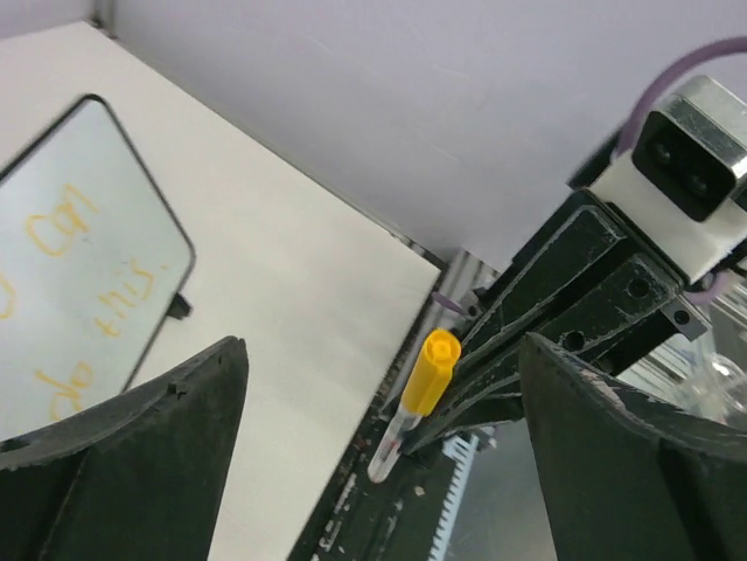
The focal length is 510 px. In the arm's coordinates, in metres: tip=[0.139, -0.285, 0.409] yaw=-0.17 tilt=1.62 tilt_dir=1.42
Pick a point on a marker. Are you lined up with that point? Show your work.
Marker: at (423, 388)
Where the gripper would land if lowered straight down: below the picture
Error right in the picture ≈ 0.026 m
Error up in the picture ≈ 0.004 m
Picture right, in the arm's axes = (cos(yaw), sin(yaw)) = (cos(-0.17), sin(-0.17)) = (0.986, -0.169)
Picture up, in the arm's axes = (-sin(yaw), cos(yaw)) = (0.169, 0.986)
Move = error right × picture right + error up × picture up = 0.026 × (0.986, -0.169) + 0.004 × (0.169, 0.986) = (0.026, 0.000) m
Goal = tip + move = (0.139, -0.285) + (0.026, 0.000) = (0.165, -0.285) m
Distance to move = √(0.026² + 0.000²) = 0.026 m
Lined up (within 0.02 m)? 0.026 ≥ 0.02, so no
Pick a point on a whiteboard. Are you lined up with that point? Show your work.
Whiteboard: at (35, 289)
Where the gripper would land if lowered straight down: below the picture
Error right in the picture ≈ -0.173 m
Error up in the picture ≈ 0.165 m
Picture right, in the arm's axes = (cos(yaw), sin(yaw)) = (cos(-0.17), sin(-0.17)) = (0.986, -0.169)
Picture up, in the arm's axes = (-sin(yaw), cos(yaw)) = (0.169, 0.986)
Move = error right × picture right + error up × picture up = -0.173 × (0.986, -0.169) + 0.165 × (0.169, 0.986) = (-0.143, 0.192) m
Goal = tip + move = (0.139, -0.285) + (-0.143, 0.192) = (-0.004, -0.093) m
Distance to move = √((-0.143)² + 0.192²) = 0.239 m
Lined up (within 0.02 m)? 0.239 ≥ 0.02, so no
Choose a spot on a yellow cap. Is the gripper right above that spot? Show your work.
Yellow cap: at (430, 357)
Where the gripper would land if lowered straight down: below the picture
Error right in the picture ≈ 0.020 m
Error up in the picture ≈ 0.006 m
Picture right, in the arm's axes = (cos(yaw), sin(yaw)) = (cos(-0.17), sin(-0.17)) = (0.986, -0.169)
Picture up, in the arm's axes = (-sin(yaw), cos(yaw)) = (0.169, 0.986)
Move = error right × picture right + error up × picture up = 0.020 × (0.986, -0.169) + 0.006 × (0.169, 0.986) = (0.021, 0.003) m
Goal = tip + move = (0.139, -0.285) + (0.021, 0.003) = (0.160, -0.282) m
Distance to move = √(0.021² + 0.003²) = 0.021 m
Lined up (within 0.02 m)? 0.021 ≥ 0.02, so no
